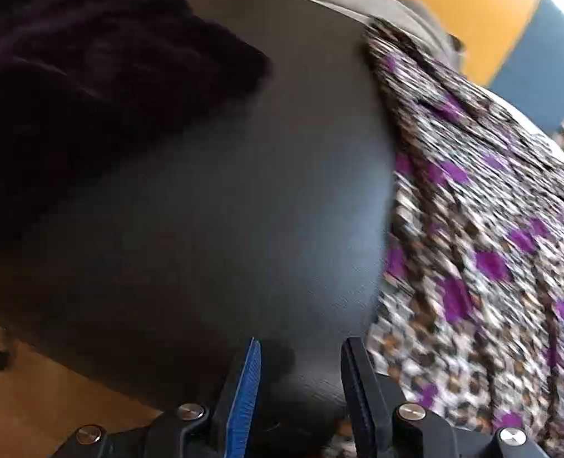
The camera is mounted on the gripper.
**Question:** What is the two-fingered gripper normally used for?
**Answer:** Grasping and holding objects

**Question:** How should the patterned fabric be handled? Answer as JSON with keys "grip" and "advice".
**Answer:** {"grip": "gentle pinch", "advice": "lift a fold slowly and avoid snagging the cloth"}

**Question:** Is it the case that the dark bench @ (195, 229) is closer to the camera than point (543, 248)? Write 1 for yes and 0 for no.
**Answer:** 1

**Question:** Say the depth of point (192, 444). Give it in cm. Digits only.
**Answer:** 6.6

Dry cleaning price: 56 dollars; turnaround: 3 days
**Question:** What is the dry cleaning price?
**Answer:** 56 dollars

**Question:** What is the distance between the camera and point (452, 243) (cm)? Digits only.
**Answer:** 19.5

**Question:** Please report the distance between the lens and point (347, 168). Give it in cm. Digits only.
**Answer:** 21.0

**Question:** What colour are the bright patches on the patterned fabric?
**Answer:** Purple

